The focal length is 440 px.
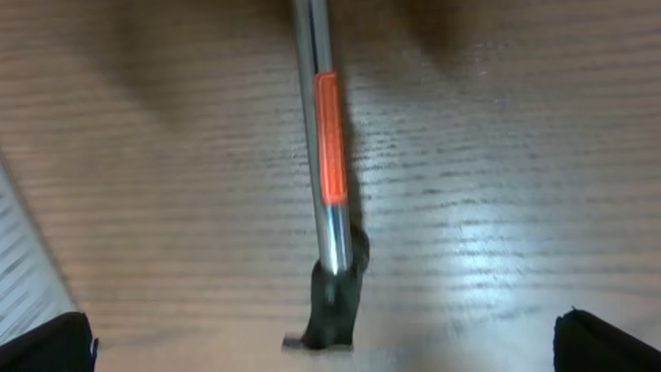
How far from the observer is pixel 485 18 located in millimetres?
126

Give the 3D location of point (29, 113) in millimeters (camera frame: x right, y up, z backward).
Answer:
(-101, 24, -148)

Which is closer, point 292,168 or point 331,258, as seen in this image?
point 331,258

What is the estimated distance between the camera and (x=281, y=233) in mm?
163

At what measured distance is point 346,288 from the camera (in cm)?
12.7

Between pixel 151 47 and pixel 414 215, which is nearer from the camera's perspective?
pixel 151 47

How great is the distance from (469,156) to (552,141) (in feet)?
0.088

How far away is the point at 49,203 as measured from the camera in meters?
0.164

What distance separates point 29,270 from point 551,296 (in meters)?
0.195

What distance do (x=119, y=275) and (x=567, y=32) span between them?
0.180 meters

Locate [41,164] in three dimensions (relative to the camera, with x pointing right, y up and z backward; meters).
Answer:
(-0.102, 0.008, -0.156)

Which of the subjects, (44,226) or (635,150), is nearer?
(635,150)

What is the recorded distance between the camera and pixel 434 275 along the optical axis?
167 millimetres

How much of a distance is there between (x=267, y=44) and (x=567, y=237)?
12.3 centimetres

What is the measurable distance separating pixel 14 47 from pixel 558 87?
0.170m

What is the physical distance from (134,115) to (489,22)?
0.379 feet

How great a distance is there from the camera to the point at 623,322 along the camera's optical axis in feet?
0.565

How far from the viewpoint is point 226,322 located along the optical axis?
0.185 metres

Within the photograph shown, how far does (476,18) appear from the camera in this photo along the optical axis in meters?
0.127

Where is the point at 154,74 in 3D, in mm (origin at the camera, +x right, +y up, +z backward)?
(-56, 35, -140)

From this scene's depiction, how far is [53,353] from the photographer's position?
77 millimetres
